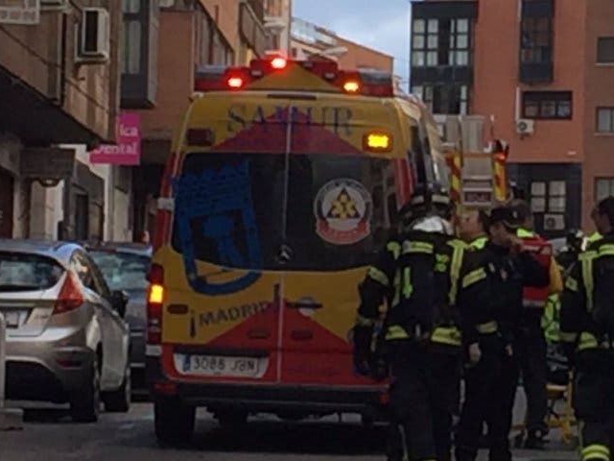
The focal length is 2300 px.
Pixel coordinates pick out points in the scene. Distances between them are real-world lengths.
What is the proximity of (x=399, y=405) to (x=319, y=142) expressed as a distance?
3862 mm

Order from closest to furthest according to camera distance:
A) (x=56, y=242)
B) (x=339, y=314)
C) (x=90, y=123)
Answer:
(x=339, y=314) < (x=56, y=242) < (x=90, y=123)

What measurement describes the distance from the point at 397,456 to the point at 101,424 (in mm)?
6401

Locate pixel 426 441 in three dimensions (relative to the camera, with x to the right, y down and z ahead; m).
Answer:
(0.63, 1.10, 12.03)

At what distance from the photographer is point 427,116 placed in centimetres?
1704

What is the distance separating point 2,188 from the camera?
33.9 metres

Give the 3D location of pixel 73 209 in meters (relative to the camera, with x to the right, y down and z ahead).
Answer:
(-4.07, -0.36, 40.16)

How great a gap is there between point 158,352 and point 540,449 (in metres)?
3.01

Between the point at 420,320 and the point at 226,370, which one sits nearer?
the point at 420,320

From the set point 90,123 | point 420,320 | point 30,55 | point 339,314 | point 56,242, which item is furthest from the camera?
point 90,123

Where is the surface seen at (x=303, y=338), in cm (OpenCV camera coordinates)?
(-2, 73, 1547)

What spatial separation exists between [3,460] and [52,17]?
15629mm

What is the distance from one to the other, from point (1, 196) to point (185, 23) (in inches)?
447

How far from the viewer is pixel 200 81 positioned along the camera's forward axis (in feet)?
52.9

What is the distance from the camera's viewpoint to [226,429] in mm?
18510

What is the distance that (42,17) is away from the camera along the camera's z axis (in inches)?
1143

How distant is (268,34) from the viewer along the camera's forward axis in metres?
71.4

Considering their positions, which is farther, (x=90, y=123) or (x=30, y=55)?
(x=90, y=123)

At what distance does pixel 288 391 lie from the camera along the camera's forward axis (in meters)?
15.5

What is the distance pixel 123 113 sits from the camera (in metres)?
41.4

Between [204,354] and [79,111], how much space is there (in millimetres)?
16125

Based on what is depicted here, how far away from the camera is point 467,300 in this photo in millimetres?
12340

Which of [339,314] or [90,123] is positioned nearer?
[339,314]
